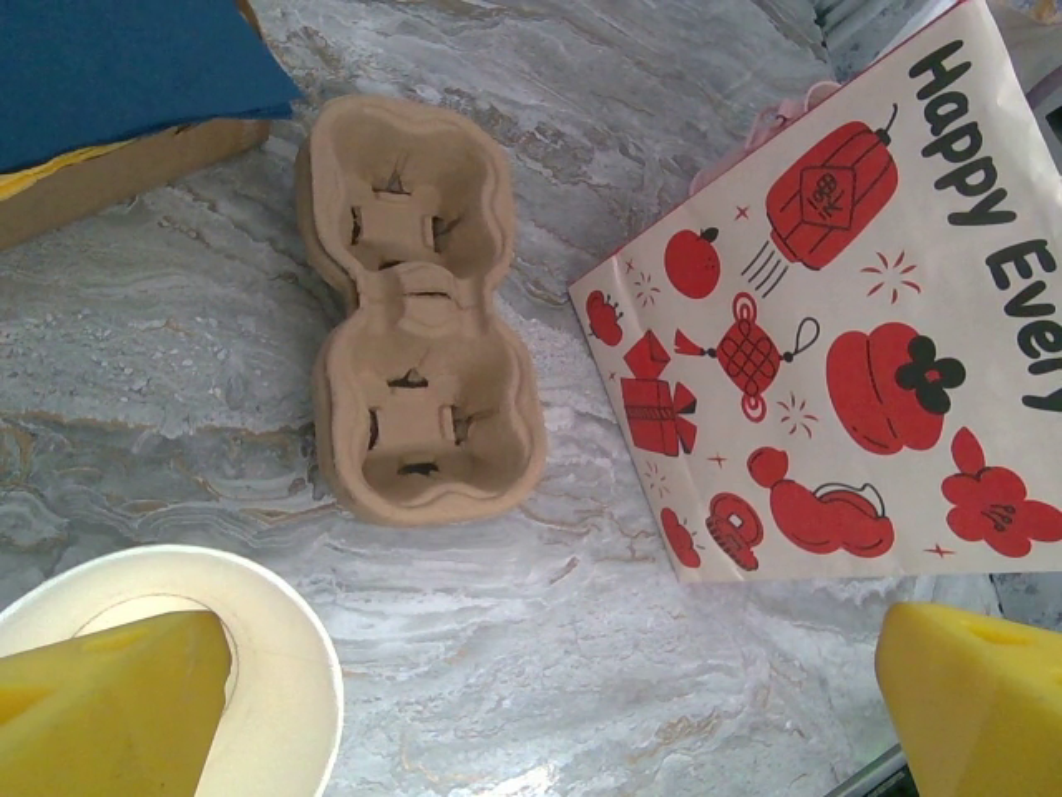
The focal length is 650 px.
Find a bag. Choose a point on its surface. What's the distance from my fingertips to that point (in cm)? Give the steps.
Where the fingertips would meet: at (548, 644), depth ~ 9.3 cm
Bag: at (827, 341), depth ~ 28.9 cm
Forward = object depth - fingertip depth = 28.9 - 9.3 = 19.6 cm
Right of the fingertips ~ 12.7 cm
Down from the fingertips ~ -6.1 cm
Straight-line distance = sqrt(forward**2 + right**2 + down**2) = sqrt(19.6**2 + 12.7**2 + (-6.1)**2) = 24.1 cm
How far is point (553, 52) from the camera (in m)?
0.489
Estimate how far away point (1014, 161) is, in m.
0.214
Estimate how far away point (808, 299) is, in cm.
29.1
